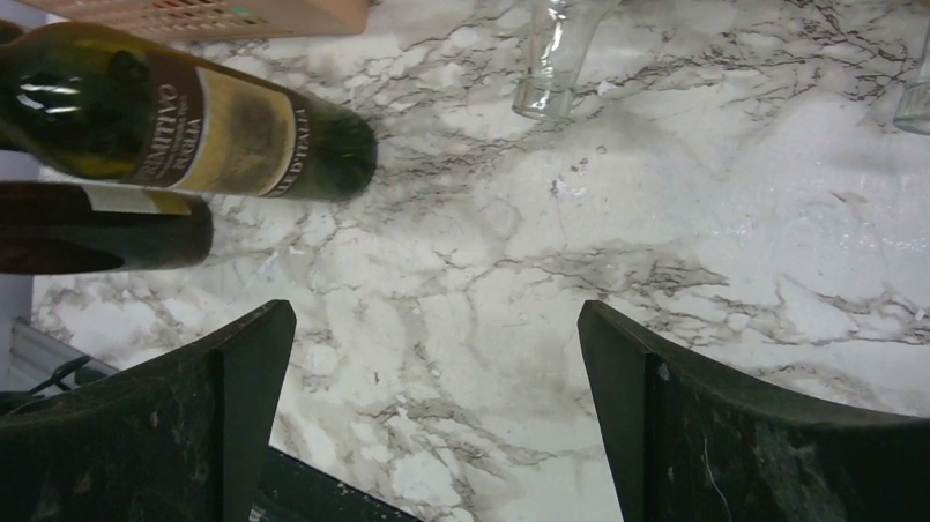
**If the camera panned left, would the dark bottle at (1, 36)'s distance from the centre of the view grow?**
No.

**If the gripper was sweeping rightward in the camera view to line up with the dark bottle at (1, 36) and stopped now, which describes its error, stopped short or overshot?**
Overshot.

